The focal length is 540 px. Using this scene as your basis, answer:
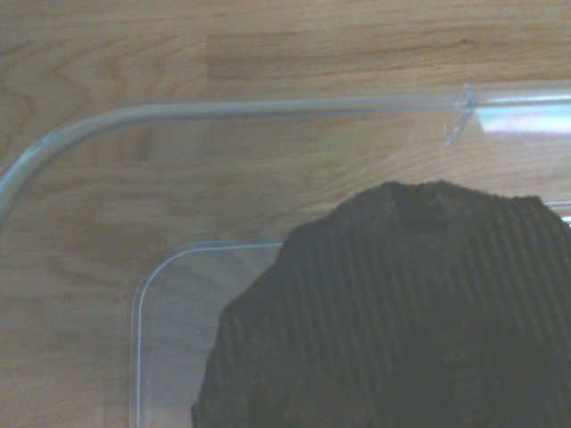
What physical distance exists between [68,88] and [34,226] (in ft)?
0.173

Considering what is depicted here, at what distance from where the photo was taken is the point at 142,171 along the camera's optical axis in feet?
0.631

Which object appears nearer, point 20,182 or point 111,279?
point 20,182

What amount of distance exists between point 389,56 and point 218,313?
117 mm

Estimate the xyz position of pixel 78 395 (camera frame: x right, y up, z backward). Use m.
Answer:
(-0.066, -0.059, -0.173)

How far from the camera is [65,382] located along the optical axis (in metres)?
0.174

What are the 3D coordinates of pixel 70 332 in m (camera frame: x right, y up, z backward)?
(-0.071, -0.040, -0.178)

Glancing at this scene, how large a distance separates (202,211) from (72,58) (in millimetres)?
78

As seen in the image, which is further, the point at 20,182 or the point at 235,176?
the point at 235,176

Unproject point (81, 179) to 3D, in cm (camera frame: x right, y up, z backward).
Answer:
(-7.2, 1.0, -19.0)

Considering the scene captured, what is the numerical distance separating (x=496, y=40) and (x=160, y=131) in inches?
5.34

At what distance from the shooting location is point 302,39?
21.1 centimetres

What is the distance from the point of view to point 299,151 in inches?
7.81

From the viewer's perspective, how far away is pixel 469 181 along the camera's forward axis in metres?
0.199

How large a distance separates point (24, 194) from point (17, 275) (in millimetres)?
28

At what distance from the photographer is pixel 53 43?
8.09 inches

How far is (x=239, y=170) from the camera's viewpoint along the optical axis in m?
0.195

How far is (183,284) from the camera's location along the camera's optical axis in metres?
0.184

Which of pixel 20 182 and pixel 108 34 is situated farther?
pixel 108 34

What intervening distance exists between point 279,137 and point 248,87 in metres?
0.024

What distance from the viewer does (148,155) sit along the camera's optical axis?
0.194 m
